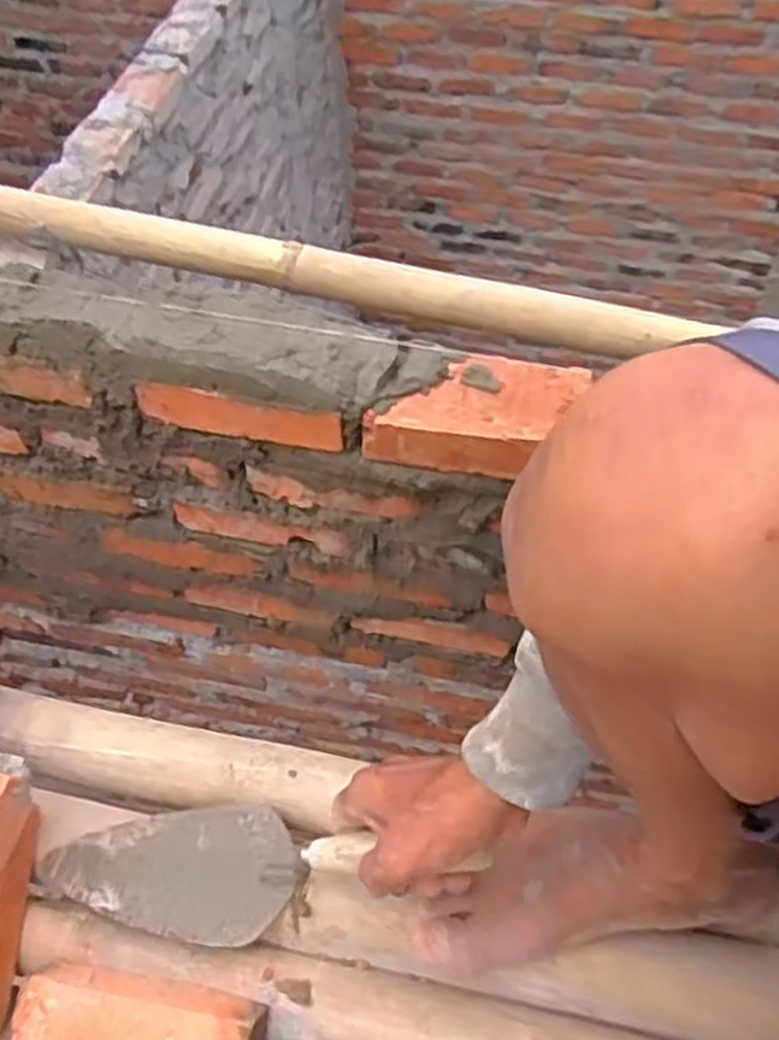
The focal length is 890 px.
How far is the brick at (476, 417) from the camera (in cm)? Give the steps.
Edges: (362, 453), (590, 372)
True span ≈ 17.3 cm
Apparent span = √((590 - 362)² + (453 - 372)²) = 242 px
Depth = focal length × true span / apparent span = 890 × 17.3 / 242 = 63.6 cm
